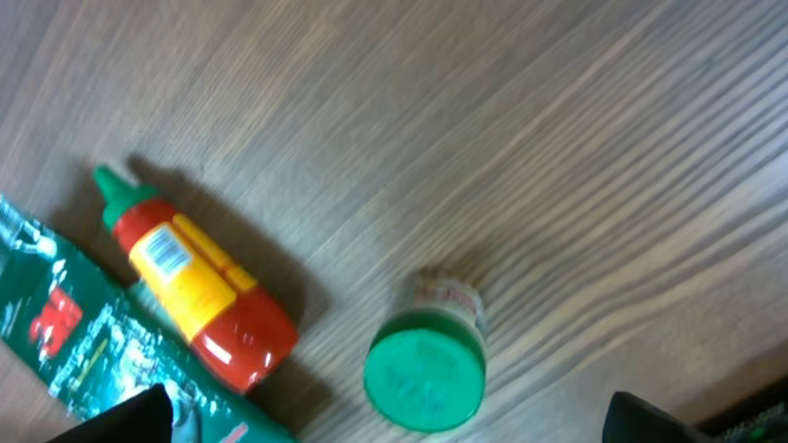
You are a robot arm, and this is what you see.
If the image were rotated 90 degrees counterclockwise, would the packet at pixel (92, 344) be above or below the bottle at pixel (233, 324)?
Options: above | below
Answer: below
If a person looks straight into the lens, is the bottle at pixel (233, 324) on their right side relative to the packet at pixel (92, 344)?
Options: yes | no
Answer: no
